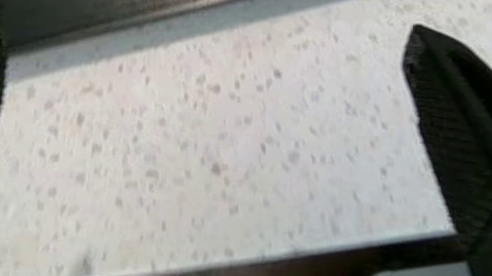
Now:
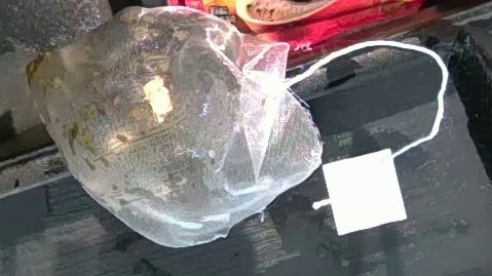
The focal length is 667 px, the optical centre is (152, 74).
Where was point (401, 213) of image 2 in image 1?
out of view
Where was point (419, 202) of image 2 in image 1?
out of view
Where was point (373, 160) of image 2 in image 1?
out of view
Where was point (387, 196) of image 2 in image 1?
out of view
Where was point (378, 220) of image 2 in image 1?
out of view
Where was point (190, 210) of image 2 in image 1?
out of view
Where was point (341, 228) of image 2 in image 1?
out of view
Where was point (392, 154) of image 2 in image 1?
out of view
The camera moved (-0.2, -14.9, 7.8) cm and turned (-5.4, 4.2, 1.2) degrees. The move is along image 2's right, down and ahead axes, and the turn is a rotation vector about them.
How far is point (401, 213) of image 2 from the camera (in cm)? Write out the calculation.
Same point in image 1: out of view, so can't triangulate
Depth: about 19.8 cm
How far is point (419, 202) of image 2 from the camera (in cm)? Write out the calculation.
Same point in image 1: out of view, so can't triangulate
Depth: about 19.7 cm
